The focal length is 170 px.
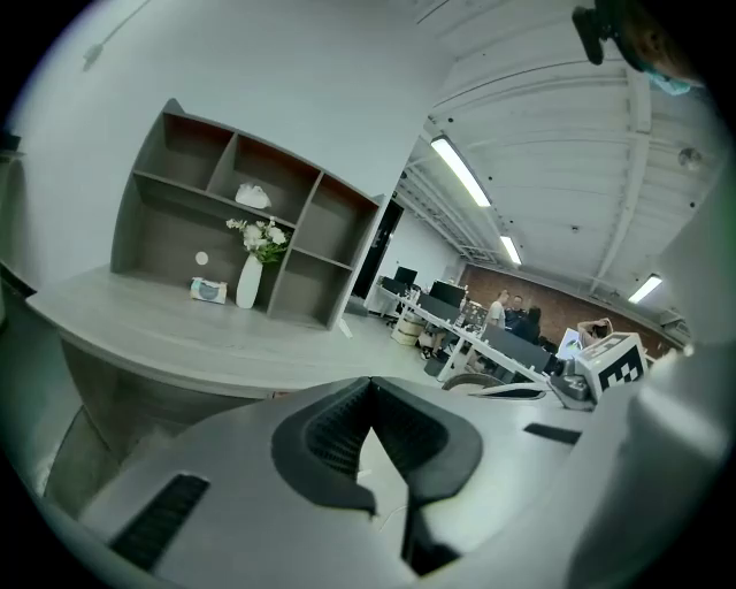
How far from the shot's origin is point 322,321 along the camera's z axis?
76.1 centimetres

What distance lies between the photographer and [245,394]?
0.32m

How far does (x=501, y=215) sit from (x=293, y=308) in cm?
367.4

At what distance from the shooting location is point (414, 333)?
3.16 m

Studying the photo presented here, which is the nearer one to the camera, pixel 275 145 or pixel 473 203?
pixel 275 145

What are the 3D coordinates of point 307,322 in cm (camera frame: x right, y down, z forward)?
(-25.5, 11.3, 68.2)

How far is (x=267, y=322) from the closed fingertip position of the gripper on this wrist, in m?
0.56

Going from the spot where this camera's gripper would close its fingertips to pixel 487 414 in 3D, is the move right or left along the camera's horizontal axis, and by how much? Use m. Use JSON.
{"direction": "right", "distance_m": 0.033}

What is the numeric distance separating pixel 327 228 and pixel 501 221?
3.64 meters

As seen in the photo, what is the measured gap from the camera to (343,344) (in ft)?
2.08

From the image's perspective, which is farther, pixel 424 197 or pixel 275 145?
pixel 424 197

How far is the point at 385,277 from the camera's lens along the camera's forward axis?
12.237 feet

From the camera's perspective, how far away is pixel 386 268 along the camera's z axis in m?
4.01

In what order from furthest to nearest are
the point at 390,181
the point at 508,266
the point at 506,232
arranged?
1. the point at 508,266
2. the point at 506,232
3. the point at 390,181

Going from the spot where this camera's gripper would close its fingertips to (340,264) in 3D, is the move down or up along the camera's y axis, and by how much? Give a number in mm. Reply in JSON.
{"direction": "up", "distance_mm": 169}

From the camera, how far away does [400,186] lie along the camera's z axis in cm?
317.5

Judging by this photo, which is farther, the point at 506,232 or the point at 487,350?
the point at 506,232

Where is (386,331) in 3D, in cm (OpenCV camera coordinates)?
(34.7, 75.4, 347.9)

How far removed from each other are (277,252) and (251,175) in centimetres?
30.8

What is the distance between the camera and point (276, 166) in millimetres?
502

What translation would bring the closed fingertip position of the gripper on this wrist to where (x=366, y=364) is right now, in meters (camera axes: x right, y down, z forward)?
(-0.020, 0.182, 0.455)

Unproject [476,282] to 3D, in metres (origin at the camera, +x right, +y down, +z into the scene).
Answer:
(3.341, -0.397, 4.925)

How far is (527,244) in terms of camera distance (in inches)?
115.60

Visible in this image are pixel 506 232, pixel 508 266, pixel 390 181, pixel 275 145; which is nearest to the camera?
pixel 275 145

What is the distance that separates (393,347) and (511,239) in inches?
117.04

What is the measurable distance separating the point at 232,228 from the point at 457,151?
2.00m

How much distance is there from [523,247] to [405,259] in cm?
286.6
